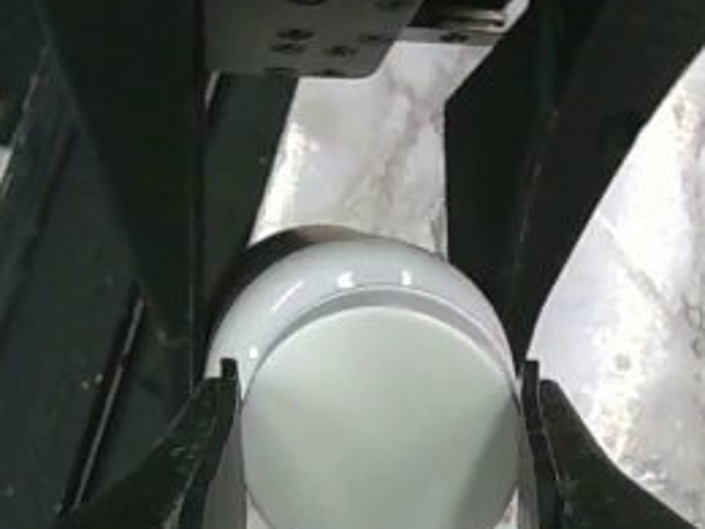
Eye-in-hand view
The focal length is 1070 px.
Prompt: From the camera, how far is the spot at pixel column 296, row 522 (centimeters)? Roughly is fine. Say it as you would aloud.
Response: Fifteen centimetres.

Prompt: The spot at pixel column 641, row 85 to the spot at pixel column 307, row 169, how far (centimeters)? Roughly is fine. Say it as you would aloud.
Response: Twenty-six centimetres.

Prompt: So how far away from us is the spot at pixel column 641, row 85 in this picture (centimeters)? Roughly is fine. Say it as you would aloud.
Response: Sixteen centimetres.

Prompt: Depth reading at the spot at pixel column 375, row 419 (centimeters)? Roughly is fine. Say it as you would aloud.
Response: Fourteen centimetres.

